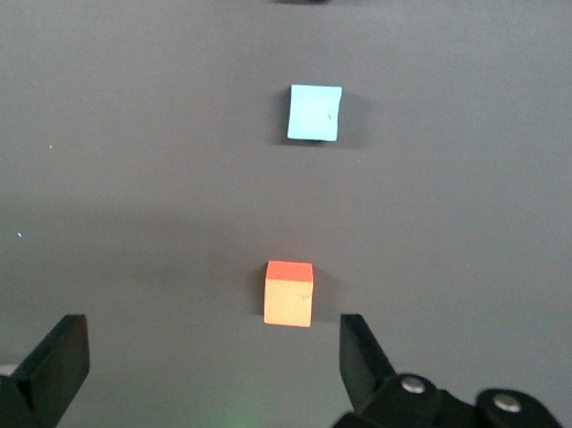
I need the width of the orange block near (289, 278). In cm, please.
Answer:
About 6.1 cm.
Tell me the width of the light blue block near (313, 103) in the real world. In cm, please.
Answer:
5.5 cm wide.
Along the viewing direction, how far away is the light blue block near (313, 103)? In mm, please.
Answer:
Close to 498 mm.
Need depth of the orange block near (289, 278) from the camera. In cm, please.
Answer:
Around 56.7 cm.
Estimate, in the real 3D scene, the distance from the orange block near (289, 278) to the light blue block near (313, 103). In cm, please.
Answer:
My estimate is 23.1 cm.
